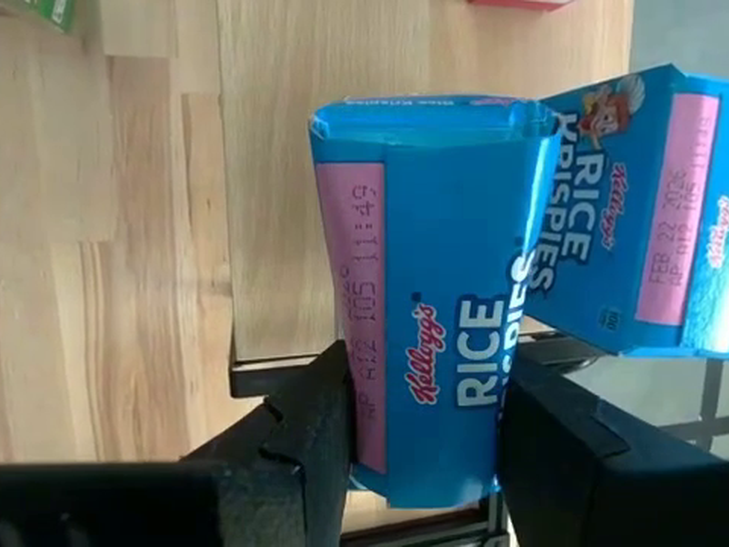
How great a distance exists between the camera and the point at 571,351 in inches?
8.72

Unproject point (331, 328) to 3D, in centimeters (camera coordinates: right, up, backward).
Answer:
(-1.5, -2.6, -22.8)

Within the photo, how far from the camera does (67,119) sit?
0.315 metres

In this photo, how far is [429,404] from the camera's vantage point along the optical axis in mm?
83

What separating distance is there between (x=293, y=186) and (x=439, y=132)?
0.145 metres

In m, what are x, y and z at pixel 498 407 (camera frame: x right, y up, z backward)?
(0.024, -0.023, -0.085)

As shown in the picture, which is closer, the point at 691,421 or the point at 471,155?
the point at 471,155

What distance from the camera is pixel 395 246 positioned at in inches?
3.03

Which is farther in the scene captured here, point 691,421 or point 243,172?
point 691,421

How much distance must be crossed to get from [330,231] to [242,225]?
13.8 centimetres

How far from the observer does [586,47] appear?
0.233 meters

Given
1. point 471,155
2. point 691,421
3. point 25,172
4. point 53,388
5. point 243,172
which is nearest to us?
point 471,155

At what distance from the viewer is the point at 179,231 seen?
344mm

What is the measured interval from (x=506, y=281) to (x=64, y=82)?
1.108 feet

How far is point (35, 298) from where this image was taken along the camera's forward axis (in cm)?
32.9

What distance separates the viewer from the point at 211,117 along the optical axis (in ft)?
1.101

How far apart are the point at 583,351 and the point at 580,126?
0.119 meters
